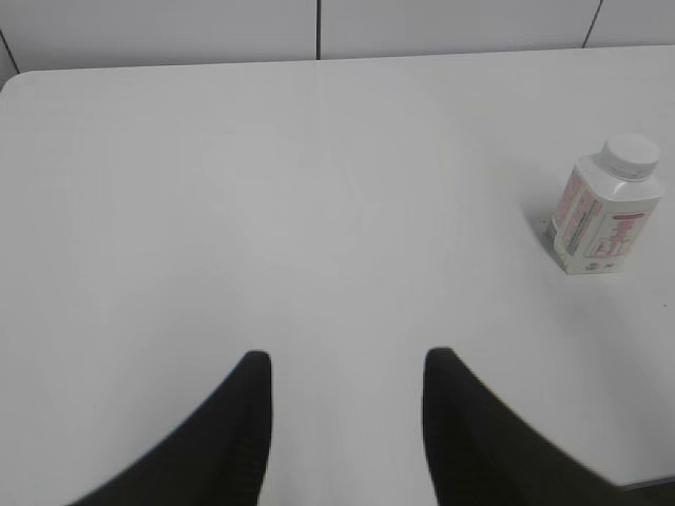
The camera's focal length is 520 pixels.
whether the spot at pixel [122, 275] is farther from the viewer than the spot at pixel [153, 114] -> no
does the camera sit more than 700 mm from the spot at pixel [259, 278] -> no
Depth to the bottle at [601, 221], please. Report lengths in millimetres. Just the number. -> 369
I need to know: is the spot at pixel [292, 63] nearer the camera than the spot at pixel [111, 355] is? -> no
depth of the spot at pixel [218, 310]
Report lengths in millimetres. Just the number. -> 396
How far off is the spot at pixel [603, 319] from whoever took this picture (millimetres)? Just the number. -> 390
